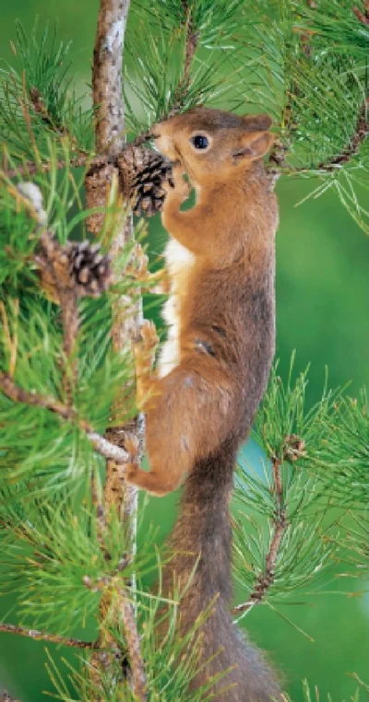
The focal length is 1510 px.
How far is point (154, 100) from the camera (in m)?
0.94
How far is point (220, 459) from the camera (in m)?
0.91
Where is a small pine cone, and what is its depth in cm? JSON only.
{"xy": [144, 179], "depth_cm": 87.4}
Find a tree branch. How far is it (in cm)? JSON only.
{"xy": [274, 544], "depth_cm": 97.6}
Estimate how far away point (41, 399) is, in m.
0.66
